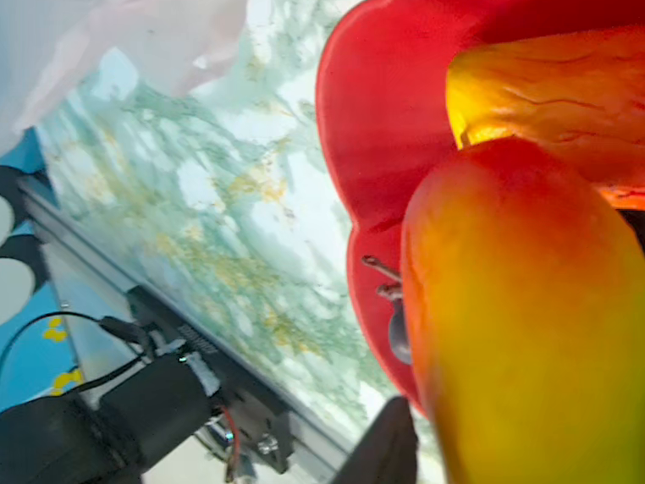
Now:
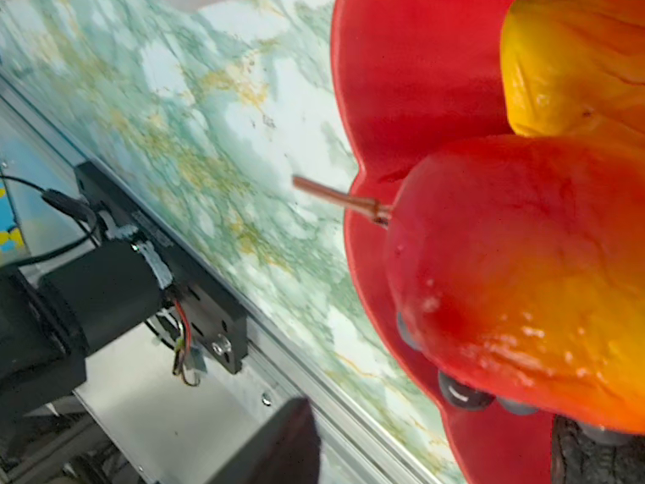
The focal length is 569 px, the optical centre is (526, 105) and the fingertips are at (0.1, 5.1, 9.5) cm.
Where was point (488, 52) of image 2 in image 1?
[441, 107]
